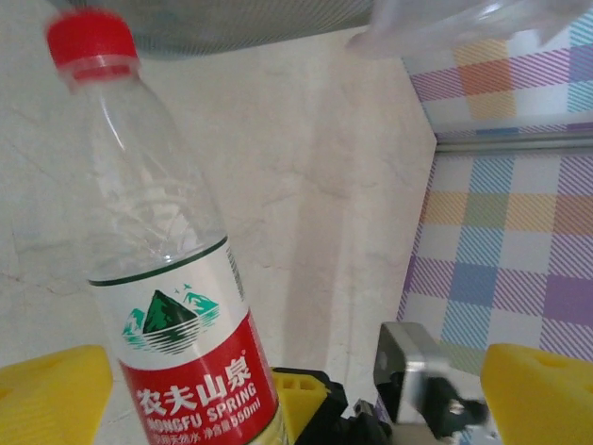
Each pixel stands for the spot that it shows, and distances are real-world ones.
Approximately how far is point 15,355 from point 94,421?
0.207 meters

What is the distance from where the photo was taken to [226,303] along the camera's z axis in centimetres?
15.8

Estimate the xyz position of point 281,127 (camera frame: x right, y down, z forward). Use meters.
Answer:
(-0.018, -0.110, 0.431)

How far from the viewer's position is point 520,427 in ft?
0.260

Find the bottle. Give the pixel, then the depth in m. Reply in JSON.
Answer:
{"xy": [166, 280], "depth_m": 0.143}

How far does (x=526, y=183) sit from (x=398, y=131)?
0.350m

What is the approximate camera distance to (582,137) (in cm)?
76.7

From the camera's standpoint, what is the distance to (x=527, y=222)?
0.791 metres

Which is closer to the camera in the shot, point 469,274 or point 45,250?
point 45,250

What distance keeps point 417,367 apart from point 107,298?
0.143 m

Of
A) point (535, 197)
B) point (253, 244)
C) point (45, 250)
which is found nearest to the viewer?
point (45, 250)

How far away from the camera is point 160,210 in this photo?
145 mm

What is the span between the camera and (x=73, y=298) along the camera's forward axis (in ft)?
0.862

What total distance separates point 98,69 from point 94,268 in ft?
0.250

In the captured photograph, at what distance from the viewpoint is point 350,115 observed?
0.558m

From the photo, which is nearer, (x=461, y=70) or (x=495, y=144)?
(x=461, y=70)

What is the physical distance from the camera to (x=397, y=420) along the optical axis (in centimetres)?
18.6

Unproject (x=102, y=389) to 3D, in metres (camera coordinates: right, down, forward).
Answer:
(-0.048, 0.041, 0.089)
